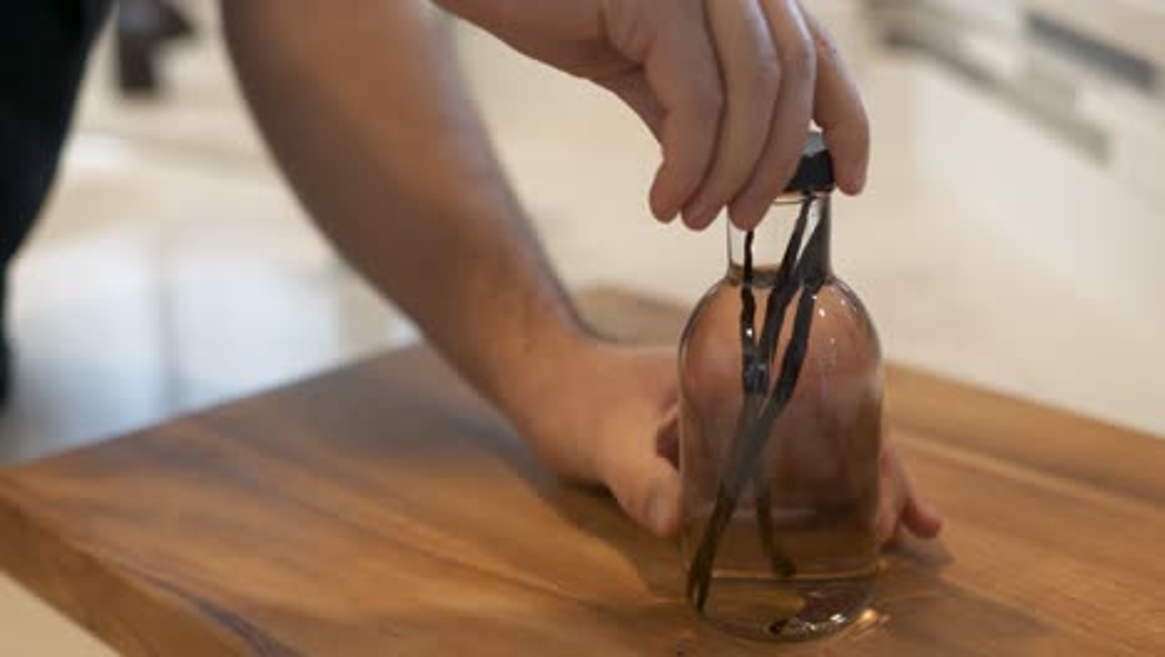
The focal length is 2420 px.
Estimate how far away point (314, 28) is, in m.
1.02
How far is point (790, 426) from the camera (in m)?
0.77
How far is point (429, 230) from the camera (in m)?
0.96
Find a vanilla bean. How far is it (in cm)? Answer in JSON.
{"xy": [777, 399], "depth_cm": 76.4}
